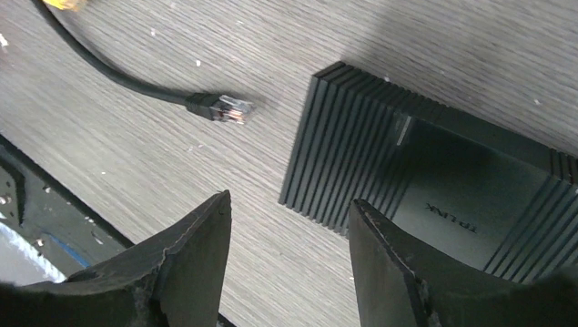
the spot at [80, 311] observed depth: 4.8 cm
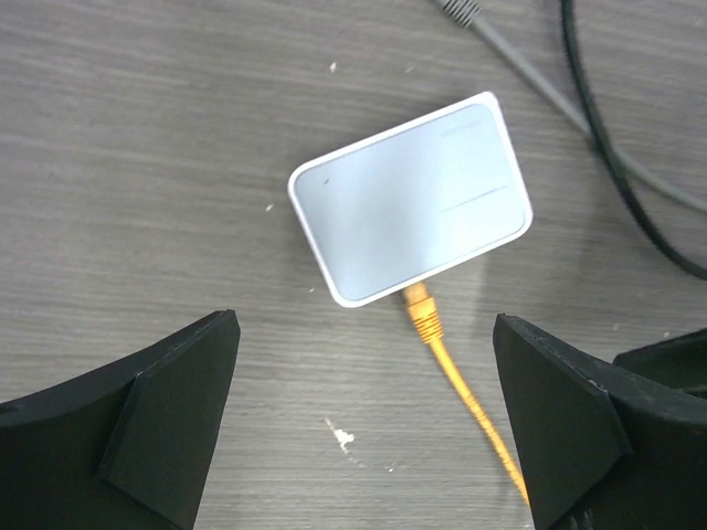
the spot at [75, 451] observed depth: 7.2 cm
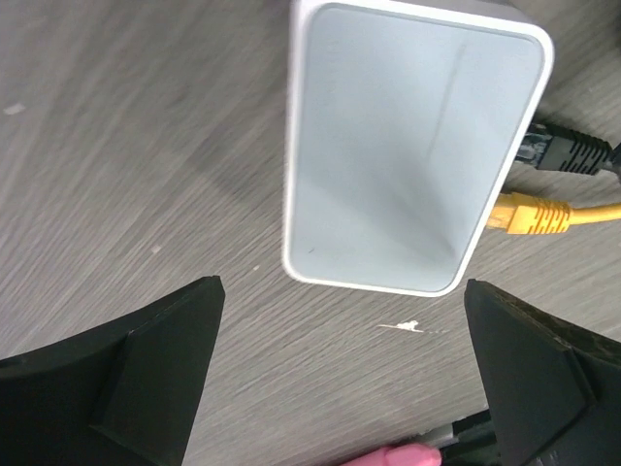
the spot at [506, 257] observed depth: 17.7 cm
